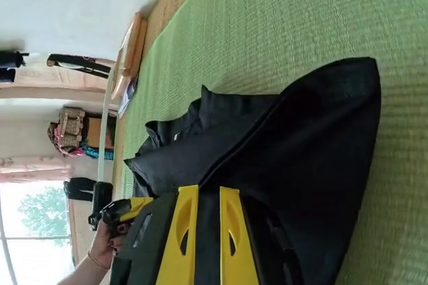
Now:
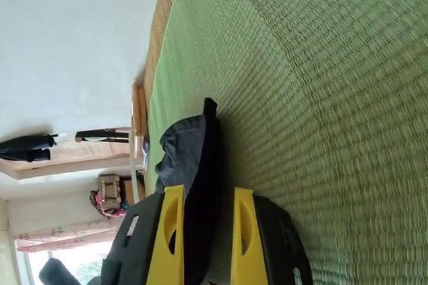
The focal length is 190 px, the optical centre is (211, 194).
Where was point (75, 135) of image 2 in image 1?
[48, 58]
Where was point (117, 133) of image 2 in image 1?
[97, 65]
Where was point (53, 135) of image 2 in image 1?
[23, 54]
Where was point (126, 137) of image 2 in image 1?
[106, 72]
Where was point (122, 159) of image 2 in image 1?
[93, 93]
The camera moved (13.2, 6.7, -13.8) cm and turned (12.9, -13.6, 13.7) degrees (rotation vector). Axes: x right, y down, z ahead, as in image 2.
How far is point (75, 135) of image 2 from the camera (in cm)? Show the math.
Match in image 1: (48, 58)
Lens distortion: too large to triangulate
Depth: about 152.5 cm
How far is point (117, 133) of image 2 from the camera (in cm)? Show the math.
Match in image 1: (97, 65)
Lens distortion: too large to triangulate
Depth: about 167.2 cm
